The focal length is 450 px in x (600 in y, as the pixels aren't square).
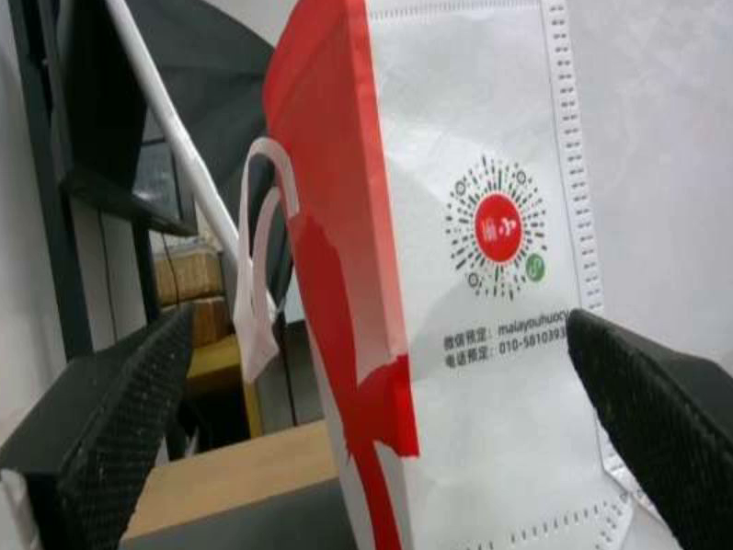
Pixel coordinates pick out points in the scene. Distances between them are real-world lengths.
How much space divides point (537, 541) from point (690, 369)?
148mm

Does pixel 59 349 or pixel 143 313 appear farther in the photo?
pixel 143 313

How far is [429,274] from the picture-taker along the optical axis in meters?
0.198

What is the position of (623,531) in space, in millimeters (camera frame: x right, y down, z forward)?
(127, 96, 227)

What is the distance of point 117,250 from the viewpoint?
1.172 meters

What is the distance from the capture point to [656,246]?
0.224 m

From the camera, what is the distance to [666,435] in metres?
0.092

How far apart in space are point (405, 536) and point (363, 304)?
0.084m

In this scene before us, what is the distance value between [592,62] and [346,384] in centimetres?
17.2

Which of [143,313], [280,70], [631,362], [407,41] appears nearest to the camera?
[631,362]

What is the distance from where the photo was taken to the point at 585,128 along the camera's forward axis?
0.216m

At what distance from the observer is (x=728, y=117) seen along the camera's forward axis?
0.224 metres

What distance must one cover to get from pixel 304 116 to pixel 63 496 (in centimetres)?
19.8

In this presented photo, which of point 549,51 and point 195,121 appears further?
point 195,121

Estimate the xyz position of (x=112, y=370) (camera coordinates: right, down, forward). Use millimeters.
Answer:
(-50, 14, 85)

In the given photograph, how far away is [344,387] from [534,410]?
0.102 metres

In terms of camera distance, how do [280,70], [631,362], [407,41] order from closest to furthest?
[631,362], [407,41], [280,70]

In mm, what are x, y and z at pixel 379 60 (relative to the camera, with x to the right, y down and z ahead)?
(5, -67, 189)

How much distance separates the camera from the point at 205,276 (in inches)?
93.11

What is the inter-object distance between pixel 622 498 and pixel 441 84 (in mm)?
177

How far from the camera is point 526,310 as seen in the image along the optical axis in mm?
212

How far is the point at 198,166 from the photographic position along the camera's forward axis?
96.6cm

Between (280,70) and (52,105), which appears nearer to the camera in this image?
(280,70)
